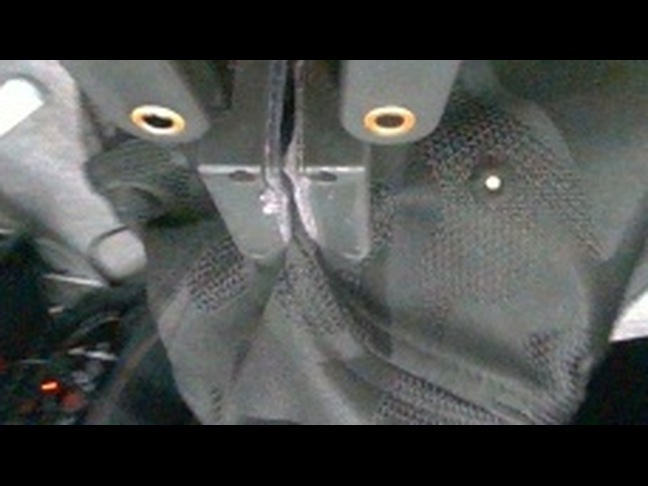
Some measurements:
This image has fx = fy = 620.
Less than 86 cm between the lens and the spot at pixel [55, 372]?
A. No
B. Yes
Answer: A. No
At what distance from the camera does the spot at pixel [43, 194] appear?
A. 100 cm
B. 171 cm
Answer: B. 171 cm
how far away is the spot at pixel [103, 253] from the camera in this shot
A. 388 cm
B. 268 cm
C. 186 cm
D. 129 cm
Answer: C. 186 cm
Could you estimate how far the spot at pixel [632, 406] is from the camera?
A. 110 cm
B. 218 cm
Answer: A. 110 cm
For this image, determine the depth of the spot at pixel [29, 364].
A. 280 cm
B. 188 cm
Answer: B. 188 cm
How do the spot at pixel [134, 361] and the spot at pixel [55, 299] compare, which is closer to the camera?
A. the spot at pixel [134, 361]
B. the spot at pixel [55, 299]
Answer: A. the spot at pixel [134, 361]
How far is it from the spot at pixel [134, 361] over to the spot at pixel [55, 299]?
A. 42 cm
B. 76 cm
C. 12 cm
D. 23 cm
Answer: B. 76 cm
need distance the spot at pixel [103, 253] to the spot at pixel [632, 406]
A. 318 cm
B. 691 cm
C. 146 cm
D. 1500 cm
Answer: C. 146 cm
